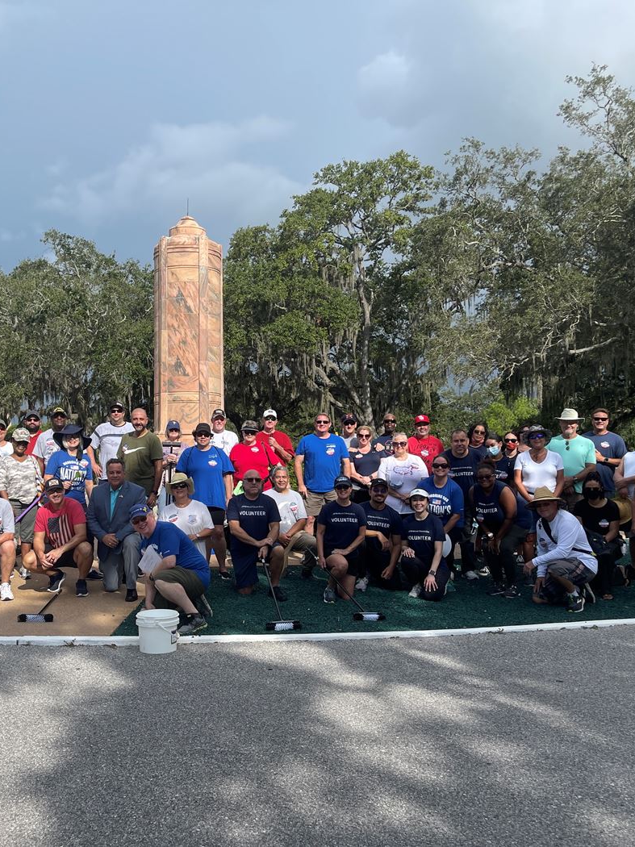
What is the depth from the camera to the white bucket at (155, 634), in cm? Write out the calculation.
Opposite edges: (157, 608), (157, 654)
Physical span across the line of sight ≈ 31.7 cm
Span in pixels = 654 − 608 = 46 px
Focal length ≈ 840 px
Distance from the camera = focal length × physical span ÷ span in pixels = 840 × 31.7 ÷ 46 = 578.9 cm
